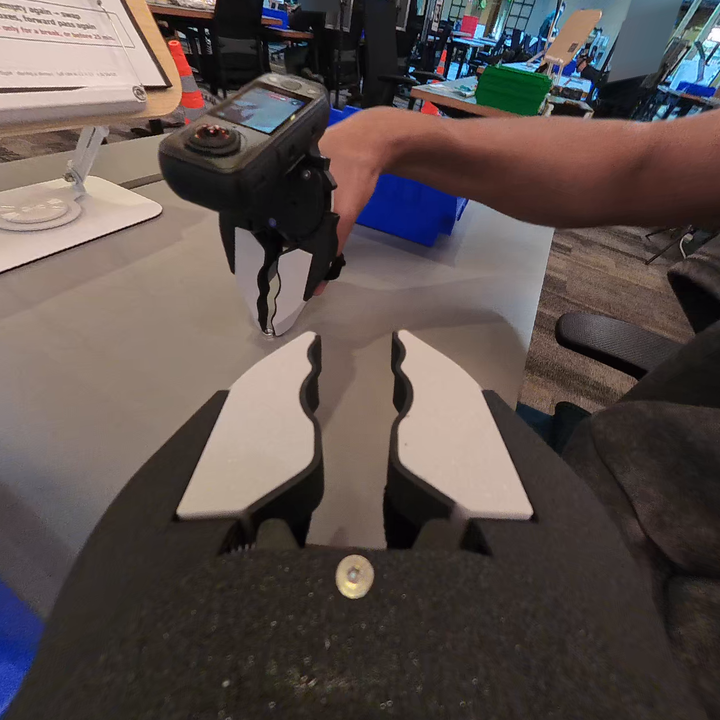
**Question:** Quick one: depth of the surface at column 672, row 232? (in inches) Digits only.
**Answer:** 105

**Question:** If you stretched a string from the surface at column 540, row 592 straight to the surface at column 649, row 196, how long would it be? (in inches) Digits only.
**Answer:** 15

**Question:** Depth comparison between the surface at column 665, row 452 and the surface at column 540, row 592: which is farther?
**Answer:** surface at column 665, row 452

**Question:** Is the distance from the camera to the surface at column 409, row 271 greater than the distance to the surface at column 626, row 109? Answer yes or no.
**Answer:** No

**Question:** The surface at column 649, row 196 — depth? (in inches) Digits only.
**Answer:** 11

